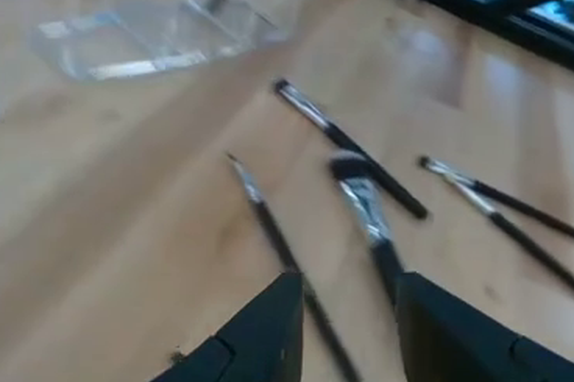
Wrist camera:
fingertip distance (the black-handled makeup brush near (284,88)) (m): 0.252
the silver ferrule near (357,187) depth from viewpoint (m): 0.284
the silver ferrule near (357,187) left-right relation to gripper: right
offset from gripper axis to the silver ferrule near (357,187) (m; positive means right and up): 0.017, -0.030
